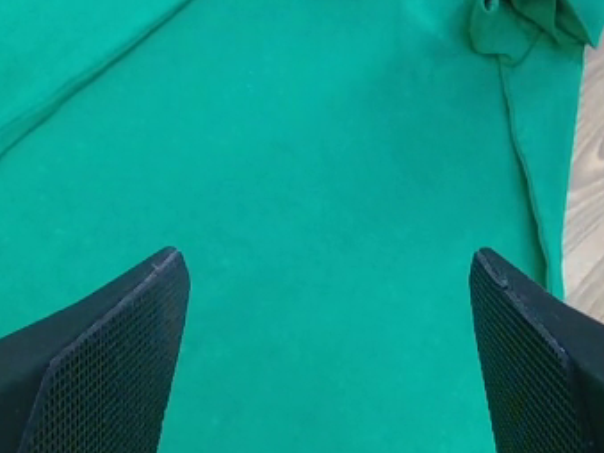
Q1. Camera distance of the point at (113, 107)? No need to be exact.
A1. About 13 in from the camera.

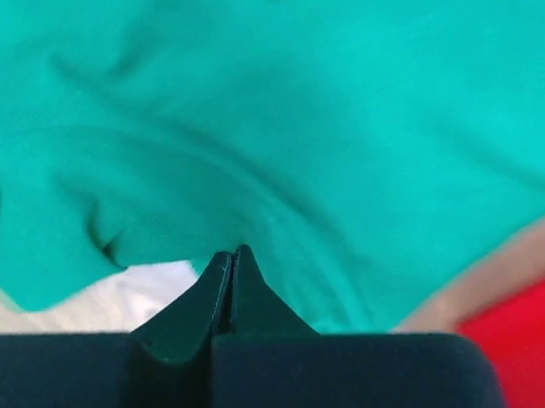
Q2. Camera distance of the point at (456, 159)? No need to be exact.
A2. About 7 in from the camera.

